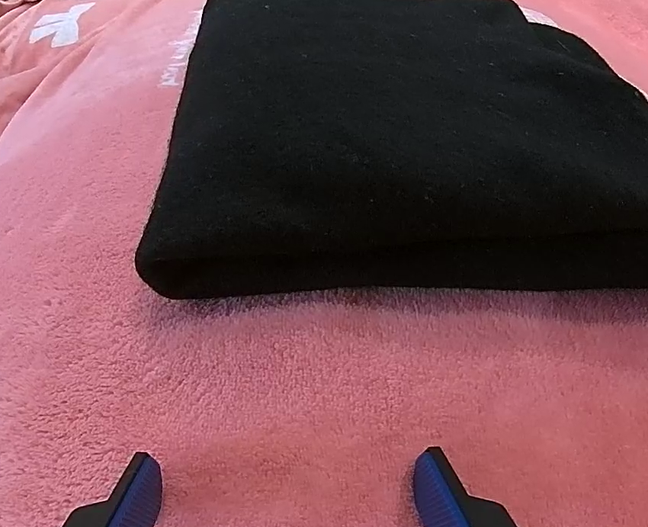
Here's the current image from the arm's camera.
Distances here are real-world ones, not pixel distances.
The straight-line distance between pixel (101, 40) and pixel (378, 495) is 0.493 m.
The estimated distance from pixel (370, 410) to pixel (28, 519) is 0.109 m.
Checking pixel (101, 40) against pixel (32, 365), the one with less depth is pixel (32, 365).
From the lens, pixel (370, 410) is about 0.124 m away.
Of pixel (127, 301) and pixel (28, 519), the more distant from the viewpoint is pixel (127, 301).
